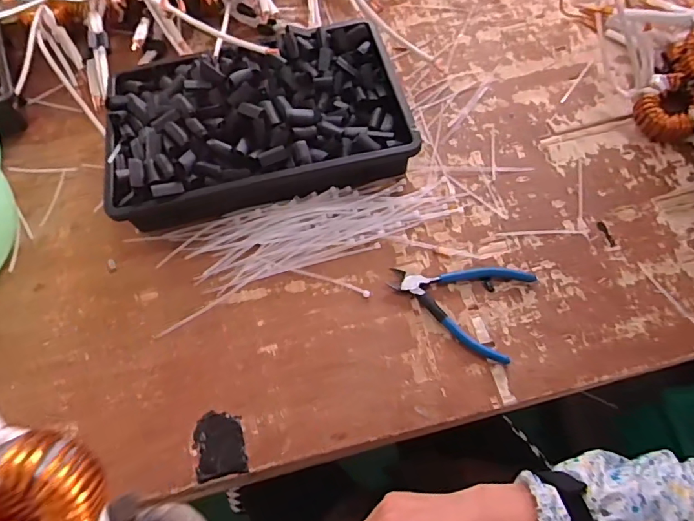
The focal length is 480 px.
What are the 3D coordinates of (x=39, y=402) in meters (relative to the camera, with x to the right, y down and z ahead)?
(-0.313, 0.144, 0.493)

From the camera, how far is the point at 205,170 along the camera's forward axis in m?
0.54

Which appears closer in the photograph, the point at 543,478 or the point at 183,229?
the point at 543,478

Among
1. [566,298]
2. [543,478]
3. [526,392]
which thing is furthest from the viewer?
[566,298]

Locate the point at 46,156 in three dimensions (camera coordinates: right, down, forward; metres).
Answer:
(-0.410, -0.143, 0.662)

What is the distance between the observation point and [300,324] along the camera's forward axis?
526mm

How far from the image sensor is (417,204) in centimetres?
58.2

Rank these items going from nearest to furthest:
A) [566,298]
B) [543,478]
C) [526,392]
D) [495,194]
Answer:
[543,478]
[526,392]
[566,298]
[495,194]

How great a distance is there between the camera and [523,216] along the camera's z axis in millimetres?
570

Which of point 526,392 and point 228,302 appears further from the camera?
point 228,302

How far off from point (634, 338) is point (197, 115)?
53.2cm

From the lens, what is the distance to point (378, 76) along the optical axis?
2.019 ft

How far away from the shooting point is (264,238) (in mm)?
567

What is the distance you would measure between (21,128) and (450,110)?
1.973 ft

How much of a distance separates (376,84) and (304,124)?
12.0 cm

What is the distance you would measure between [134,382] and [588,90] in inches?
26.50

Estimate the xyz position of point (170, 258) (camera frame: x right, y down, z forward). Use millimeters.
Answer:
(-208, -2, 571)

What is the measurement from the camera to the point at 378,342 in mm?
508

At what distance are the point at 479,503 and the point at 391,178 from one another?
378 mm

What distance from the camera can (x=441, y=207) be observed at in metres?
0.58

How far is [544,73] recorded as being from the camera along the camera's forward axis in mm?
672

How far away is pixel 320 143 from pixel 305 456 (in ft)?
1.11

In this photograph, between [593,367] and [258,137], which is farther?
[258,137]
